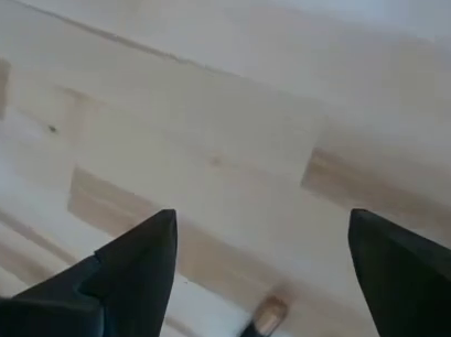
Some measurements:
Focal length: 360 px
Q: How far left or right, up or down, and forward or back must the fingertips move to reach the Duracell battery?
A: 1.7cm right, 10.6cm down and 7.8cm forward
